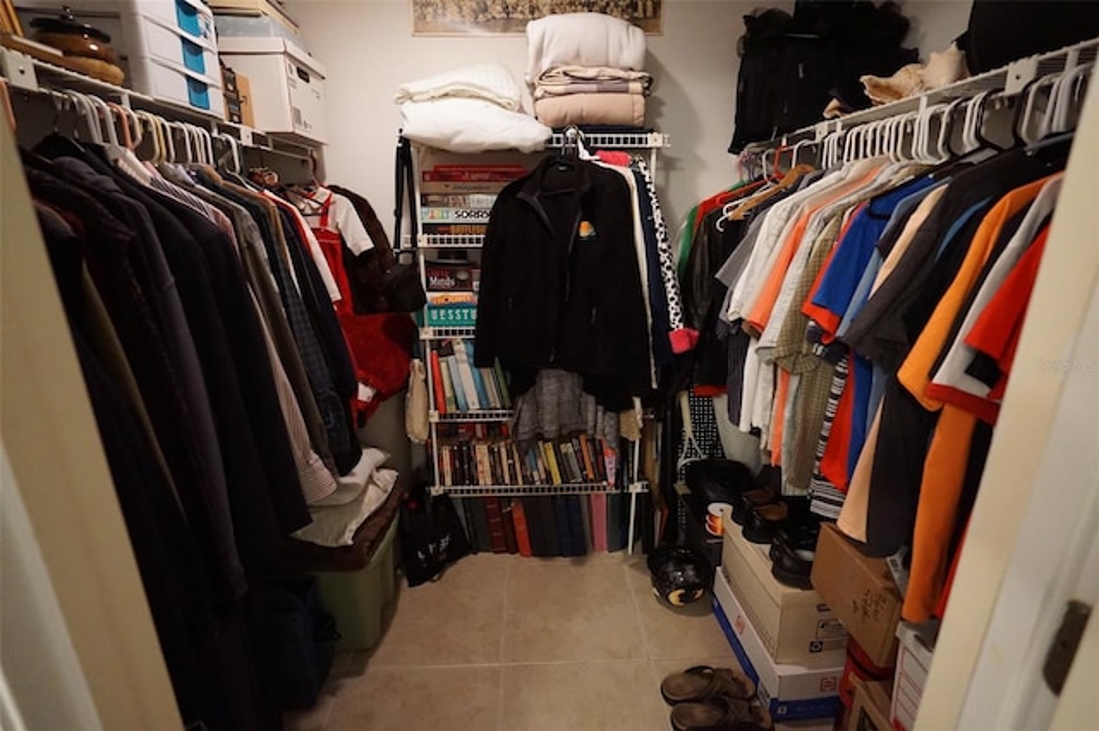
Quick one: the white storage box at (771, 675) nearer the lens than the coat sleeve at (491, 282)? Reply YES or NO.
YES

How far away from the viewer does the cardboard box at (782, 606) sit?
about 158.7 centimeters

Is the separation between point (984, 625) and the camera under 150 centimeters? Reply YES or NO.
YES

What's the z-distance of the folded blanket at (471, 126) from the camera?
about 182.8 centimeters

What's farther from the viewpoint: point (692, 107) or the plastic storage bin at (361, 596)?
point (692, 107)

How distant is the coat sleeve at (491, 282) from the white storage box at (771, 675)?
about 136.2 centimeters

